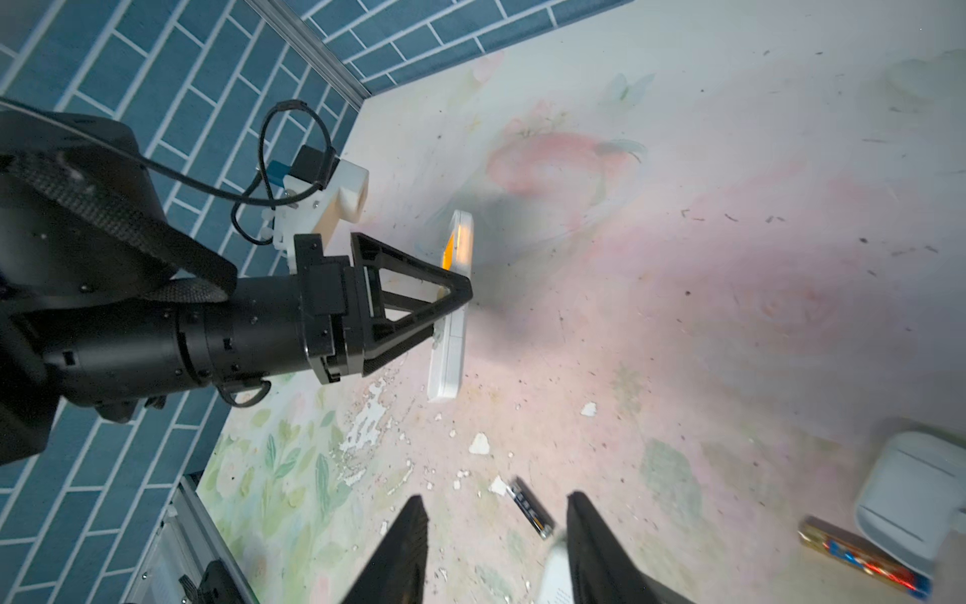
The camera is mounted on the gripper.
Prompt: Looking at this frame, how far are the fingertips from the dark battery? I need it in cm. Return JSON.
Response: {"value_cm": 17.7}

